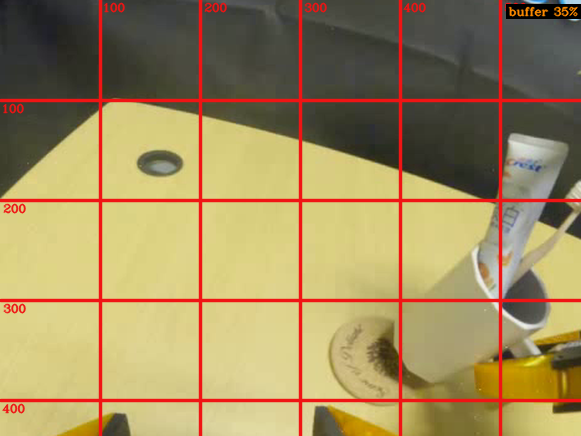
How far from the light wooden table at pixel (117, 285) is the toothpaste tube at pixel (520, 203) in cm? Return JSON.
{"result_cm": 35.8}
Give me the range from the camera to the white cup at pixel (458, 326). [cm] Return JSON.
{"result_cm": 28.2}
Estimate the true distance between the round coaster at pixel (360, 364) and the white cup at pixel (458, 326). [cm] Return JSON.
{"result_cm": 11.5}
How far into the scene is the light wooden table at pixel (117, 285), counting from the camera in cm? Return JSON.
{"result_cm": 34.3}
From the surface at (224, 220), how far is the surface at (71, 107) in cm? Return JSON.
{"result_cm": 56.6}
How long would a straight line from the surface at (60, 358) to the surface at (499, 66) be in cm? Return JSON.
{"result_cm": 82.9}
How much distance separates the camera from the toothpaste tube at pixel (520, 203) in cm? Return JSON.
{"result_cm": 25.7}
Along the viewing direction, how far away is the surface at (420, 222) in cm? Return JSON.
{"result_cm": 56.1}
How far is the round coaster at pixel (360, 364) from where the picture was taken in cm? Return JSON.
{"result_cm": 35.3}
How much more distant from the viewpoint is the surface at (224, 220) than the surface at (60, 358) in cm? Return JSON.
{"result_cm": 18.5}
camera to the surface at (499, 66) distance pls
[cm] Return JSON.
{"result_cm": 61.8}
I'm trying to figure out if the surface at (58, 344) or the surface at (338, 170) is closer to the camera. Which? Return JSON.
{"result": "surface at (58, 344)"}
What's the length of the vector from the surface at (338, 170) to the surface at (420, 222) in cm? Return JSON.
{"result_cm": 15.4}
